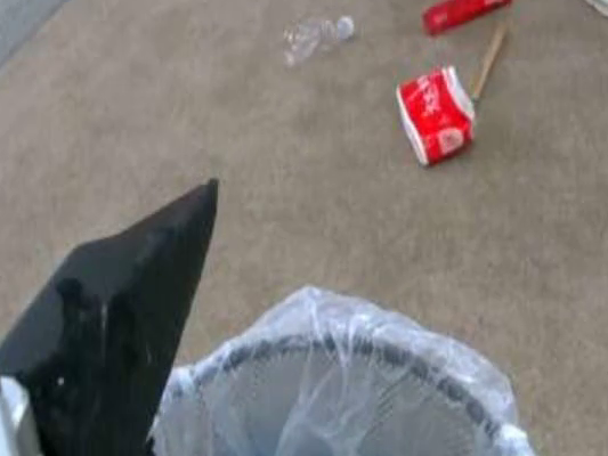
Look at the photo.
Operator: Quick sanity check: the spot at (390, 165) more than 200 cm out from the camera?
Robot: No
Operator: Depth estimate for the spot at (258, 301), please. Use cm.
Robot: 68.6
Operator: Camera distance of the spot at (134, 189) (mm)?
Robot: 859
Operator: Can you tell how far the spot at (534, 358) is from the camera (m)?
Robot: 0.575
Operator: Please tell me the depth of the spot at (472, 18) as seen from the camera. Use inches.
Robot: 43.0
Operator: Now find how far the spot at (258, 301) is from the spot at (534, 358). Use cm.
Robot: 32.3
